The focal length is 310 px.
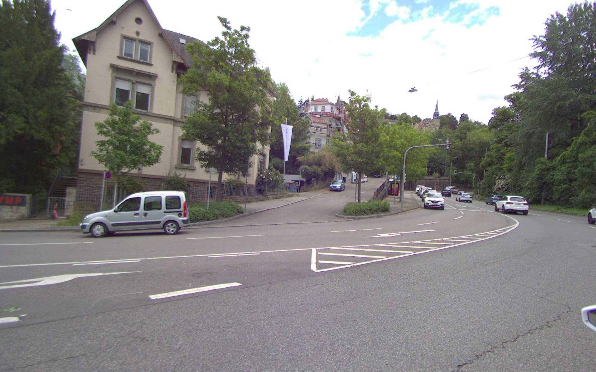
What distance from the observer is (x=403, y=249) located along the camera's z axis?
8.56 metres

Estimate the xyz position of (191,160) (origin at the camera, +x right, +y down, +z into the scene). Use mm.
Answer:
(-8923, -2193, 25092)

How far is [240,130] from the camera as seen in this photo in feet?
60.9

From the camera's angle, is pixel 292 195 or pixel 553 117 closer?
pixel 292 195

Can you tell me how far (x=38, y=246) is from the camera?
28.9ft

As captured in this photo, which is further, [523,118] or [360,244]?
[523,118]

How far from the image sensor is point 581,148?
3229 centimetres

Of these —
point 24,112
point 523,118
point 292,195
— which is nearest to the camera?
point 24,112

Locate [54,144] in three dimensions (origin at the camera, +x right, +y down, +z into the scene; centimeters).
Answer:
(-1493, -256, 1857)

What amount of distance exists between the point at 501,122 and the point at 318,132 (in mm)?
35782

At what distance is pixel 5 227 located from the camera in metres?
14.4

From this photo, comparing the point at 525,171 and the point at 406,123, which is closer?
the point at 406,123

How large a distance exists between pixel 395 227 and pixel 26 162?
2419cm

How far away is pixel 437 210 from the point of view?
25661mm

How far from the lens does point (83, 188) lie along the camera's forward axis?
21465 millimetres

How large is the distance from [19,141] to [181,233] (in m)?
17.0

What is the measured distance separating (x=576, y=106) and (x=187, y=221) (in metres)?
48.8

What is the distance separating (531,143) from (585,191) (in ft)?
65.8

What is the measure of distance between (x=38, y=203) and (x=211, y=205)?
44.8 feet

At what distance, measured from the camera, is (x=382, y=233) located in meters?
11.7

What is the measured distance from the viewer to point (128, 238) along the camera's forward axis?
1067 cm

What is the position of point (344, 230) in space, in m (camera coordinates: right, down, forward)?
(1.84, 1.68, 12.63)

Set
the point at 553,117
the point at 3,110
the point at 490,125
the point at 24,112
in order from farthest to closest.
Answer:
the point at 490,125
the point at 553,117
the point at 24,112
the point at 3,110
